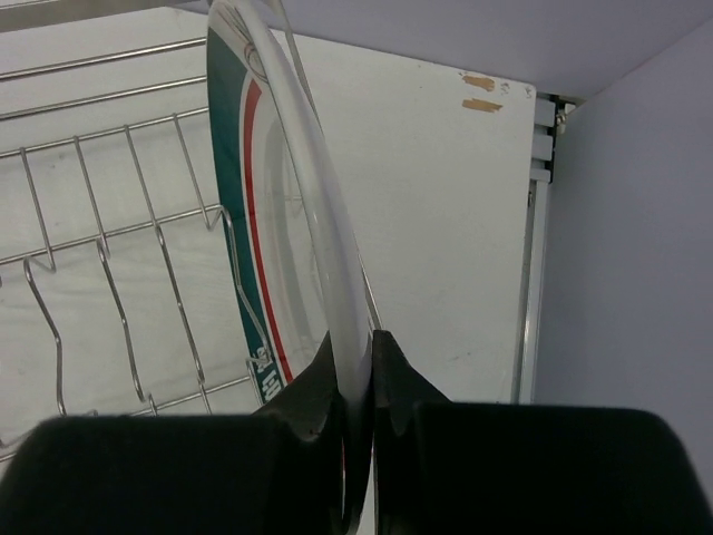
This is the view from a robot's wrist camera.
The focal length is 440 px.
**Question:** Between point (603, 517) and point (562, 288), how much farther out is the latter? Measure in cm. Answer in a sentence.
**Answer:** It's 32 centimetres deeper.

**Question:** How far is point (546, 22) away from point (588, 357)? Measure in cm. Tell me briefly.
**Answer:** Approximately 23 centimetres.

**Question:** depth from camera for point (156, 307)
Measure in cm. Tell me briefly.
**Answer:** Maybe 28 centimetres.

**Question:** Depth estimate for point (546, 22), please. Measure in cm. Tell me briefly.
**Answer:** About 28 centimetres from the camera.

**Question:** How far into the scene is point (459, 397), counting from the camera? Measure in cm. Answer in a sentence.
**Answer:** The camera is 32 centimetres from point (459, 397).

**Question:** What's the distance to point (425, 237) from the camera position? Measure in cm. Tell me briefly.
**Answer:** 32 centimetres, roughly.

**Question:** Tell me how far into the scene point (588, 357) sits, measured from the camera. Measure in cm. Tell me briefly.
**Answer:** Around 32 centimetres.

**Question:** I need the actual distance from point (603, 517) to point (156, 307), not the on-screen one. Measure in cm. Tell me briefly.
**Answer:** approx 29 centimetres

